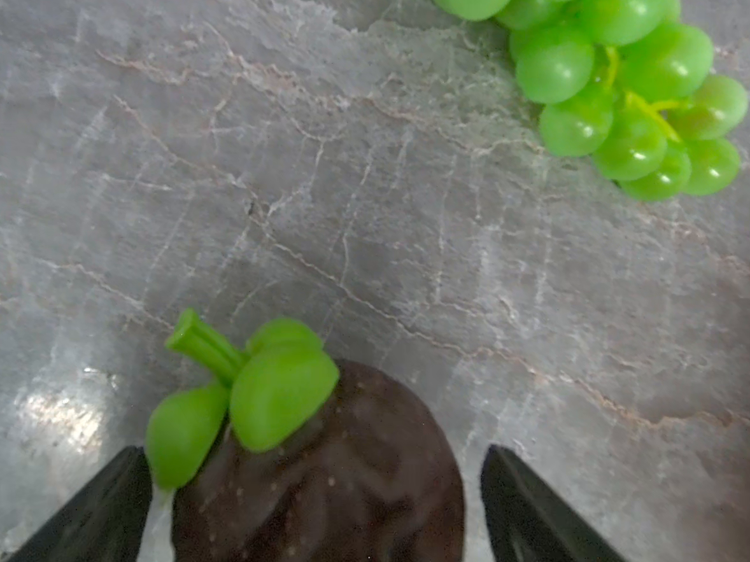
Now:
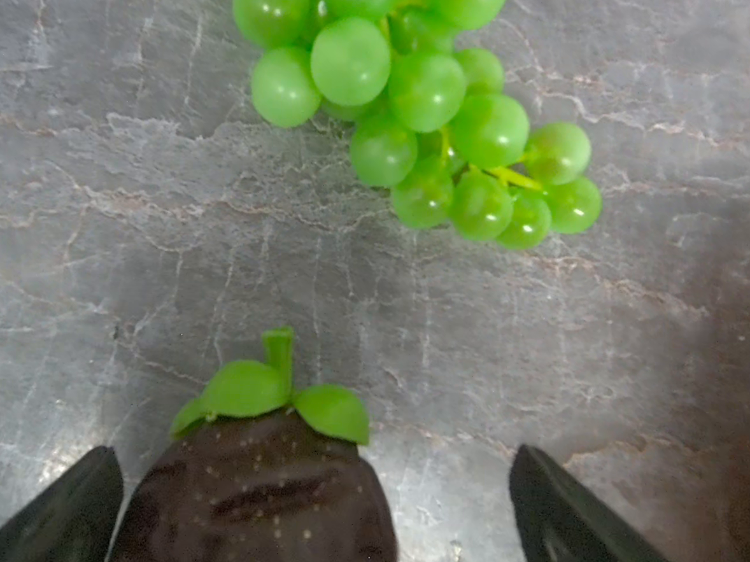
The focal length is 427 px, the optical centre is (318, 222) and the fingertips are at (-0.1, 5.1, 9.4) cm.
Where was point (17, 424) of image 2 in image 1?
[145, 281]
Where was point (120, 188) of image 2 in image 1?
[273, 64]
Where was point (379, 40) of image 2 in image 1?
out of view
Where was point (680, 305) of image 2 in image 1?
out of view
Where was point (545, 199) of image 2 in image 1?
[687, 153]
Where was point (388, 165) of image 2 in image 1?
[561, 78]
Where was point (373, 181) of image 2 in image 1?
[541, 94]
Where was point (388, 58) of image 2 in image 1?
out of view
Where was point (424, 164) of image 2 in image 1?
[589, 88]
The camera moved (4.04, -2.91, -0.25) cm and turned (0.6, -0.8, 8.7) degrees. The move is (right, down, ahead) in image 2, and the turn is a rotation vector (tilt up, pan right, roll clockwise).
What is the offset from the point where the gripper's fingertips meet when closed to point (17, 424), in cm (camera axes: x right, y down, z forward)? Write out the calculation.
Same point in image 1: (145, 281)
Lens distortion: small
With the camera's turn undone = (145, 281) rotated by (-0.6, 0.8, -8.7) degrees = (163, 310)
Disparity in x = 163 − 17 = 146 px
Pixels from centre = 163 − 318 = -155 px
Depth = (focal length × move right − pixels from centre × move ahead) / disparity = (427 × 4.04 − (-155) × (-0.25)) / 146 = (1725.08 − 38.75) / 146 = 1686.33 / 146 = 11.6 cm
Right of the camera ≈ -8.2 cm
Down from the camera ≈ 5.1 cm
Offset = (right, down, depth) − fingertips = (-8.2, 5.1, 11.6) − (-0.1, 5.1, 9.4) = (-8.1, 0.0, 2.2) cm
Would the fingertips close on that exact spot? no
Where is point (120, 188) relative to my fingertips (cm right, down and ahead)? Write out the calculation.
Same point in image 1: (273, 64)
Lens distortion: small
With the camera's turn undone = (273, 64) rotated by (-0.6, 0.8, -8.7) degrees = (256, 77)
Disparity in x = 256 − 120 = 136 px
Pixels from centre = 256 − 318 = -62 px
Depth = (focal length × move right − pixels from centre × move ahead) / disparity = (427 × 4.04 − (-62) × (-0.25)) / 136 = (1725.08 − 15.5) / 136 = 1709.58 / 136 = 12.6 cm
Right of the camera = (x − centre x) × depth / focal length = (120 − 318) × 12.6 / 427 = -5.8 cm
Down from the camera = (y − centre y) × depth / focal length = (188 − 222) × 12.6 / 427 = -1.0 cm
Offset = (right, down, depth) − fingertips = (-5.8, -1.0, 12.6) − (-0.1, 5.1, 9.4) = (-5.7, -6.1, 3.2) cm
Would the fingertips close on that exact spot? no
